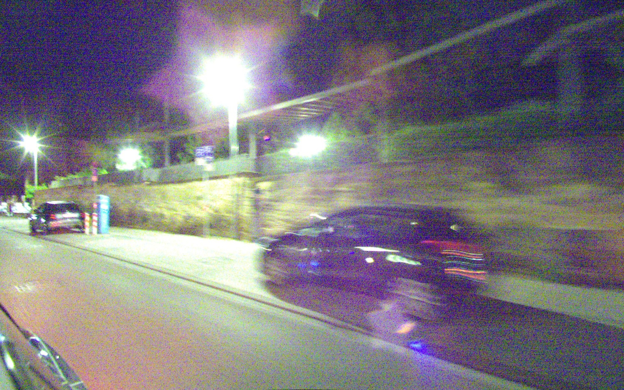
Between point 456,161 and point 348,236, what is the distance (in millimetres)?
4224

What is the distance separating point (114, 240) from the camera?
516 inches

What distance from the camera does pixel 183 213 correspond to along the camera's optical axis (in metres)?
15.0

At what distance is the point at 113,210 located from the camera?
62.5 ft

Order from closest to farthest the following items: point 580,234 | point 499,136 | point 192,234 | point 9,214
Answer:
point 580,234, point 499,136, point 192,234, point 9,214

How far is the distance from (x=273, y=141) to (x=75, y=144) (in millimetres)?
26859

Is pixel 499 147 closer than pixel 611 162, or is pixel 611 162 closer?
pixel 611 162

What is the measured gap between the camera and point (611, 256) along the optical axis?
17.9 feet

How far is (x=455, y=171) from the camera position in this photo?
7.64m

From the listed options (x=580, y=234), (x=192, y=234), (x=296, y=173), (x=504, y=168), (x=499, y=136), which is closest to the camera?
(x=580, y=234)

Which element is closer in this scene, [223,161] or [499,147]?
[499,147]

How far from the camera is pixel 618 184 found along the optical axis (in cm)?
578

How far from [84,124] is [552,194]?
162 feet

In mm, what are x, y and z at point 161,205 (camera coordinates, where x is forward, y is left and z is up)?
(16117, 7245, -550)

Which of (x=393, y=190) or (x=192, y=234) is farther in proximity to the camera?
(x=192, y=234)

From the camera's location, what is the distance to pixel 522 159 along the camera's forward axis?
271 inches

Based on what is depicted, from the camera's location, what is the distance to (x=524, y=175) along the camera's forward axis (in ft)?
22.0

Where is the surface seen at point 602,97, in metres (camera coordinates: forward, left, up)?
(7.71, -7.02, 2.23)

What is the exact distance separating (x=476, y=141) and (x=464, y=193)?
2098 mm

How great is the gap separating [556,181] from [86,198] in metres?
24.6

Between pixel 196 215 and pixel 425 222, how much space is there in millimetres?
12014

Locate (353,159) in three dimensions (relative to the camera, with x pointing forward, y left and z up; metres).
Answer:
(11.24, -1.59, 1.17)

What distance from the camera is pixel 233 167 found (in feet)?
47.8
